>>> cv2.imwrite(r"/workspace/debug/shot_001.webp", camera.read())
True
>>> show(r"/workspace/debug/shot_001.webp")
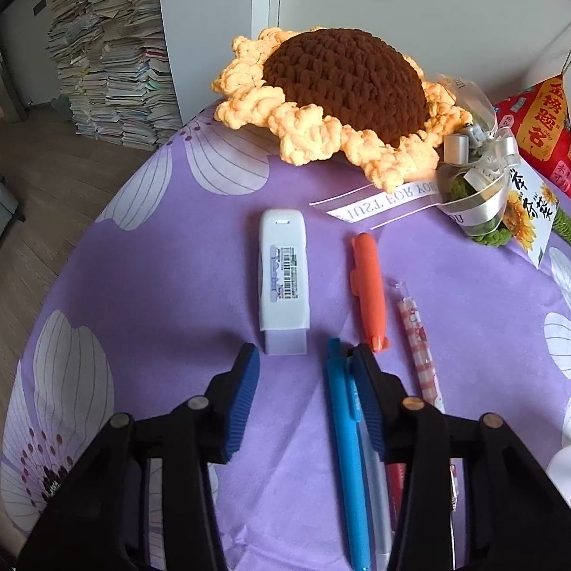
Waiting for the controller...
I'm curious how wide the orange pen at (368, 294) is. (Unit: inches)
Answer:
0.7 inches
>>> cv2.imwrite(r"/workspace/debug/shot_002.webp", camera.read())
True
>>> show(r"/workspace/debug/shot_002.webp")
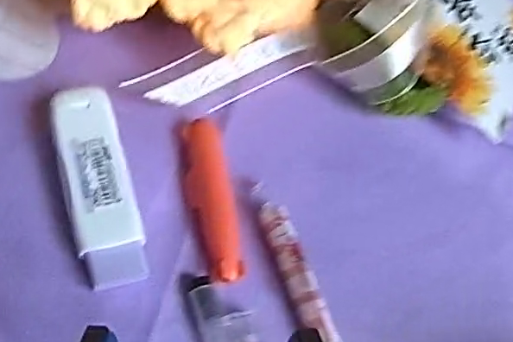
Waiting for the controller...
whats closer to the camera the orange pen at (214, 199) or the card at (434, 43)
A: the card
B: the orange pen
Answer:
B
